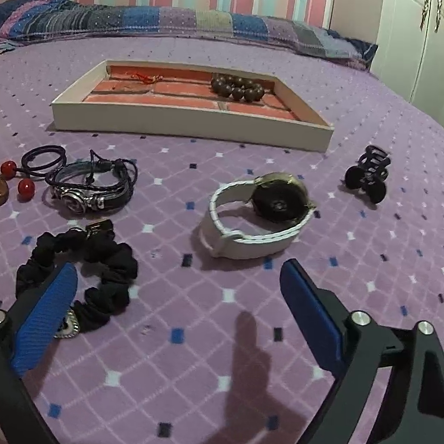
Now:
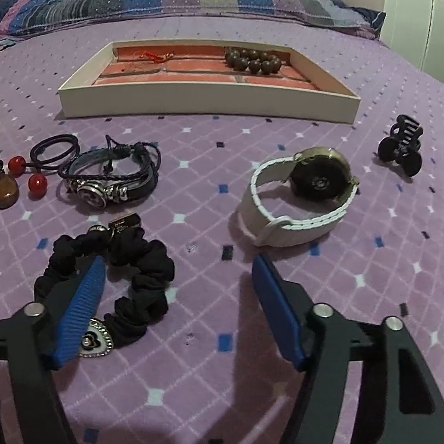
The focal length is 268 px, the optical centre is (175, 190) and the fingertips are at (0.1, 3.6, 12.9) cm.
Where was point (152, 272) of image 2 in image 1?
[118, 268]
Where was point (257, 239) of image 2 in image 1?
[213, 250]
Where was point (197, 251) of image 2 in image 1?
[160, 257]
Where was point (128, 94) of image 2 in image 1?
[115, 113]
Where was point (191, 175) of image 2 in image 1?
[163, 191]
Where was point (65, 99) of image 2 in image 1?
[57, 112]
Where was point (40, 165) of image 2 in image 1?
[29, 171]
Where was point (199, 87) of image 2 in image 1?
[181, 112]
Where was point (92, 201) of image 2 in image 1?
[73, 207]
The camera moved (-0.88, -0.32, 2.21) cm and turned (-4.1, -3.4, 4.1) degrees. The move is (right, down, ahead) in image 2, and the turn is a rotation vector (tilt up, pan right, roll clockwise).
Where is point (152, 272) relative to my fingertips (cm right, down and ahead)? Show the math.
Same point in image 1: (118, 268)
Lens distortion: too large to triangulate
Depth: about 11.5 cm
Right of the camera: about -1.0 cm
Down from the camera: about 3.7 cm
From the fingertips = (right, down, depth) - fingertips = (-1.0, 3.7, 11.5) - (0.1, 3.6, 12.9) = (-1.1, 0.1, -1.4) cm
Between the fingers? yes
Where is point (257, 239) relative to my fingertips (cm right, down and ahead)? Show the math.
Same point in image 1: (213, 250)
Lens distortion: small
With the camera's turn undone = (213, 250) rotated by (4.1, 3.4, -4.1) degrees = (232, 227)
Shift in x = 232 - 257 = -25 px
Pixels from centre = 232 - 175 = 57 px
Depth = (focal length * move right - pixels from centre * move ahead) / shift = (268 * (-0.88) - 57 * 2.21) / (-25) = (-235.84 - 125.97) / (-25) = -361.81 / (-25) = 14.5 cm
Right of the camera: about 4.6 cm
Down from the camera: about 2.8 cm
From the fingertips = (right, down, depth) - fingertips = (4.6, 2.8, 14.5) - (0.1, 3.6, 12.9) = (4.5, -0.8, 1.6) cm
Between the fingers? no
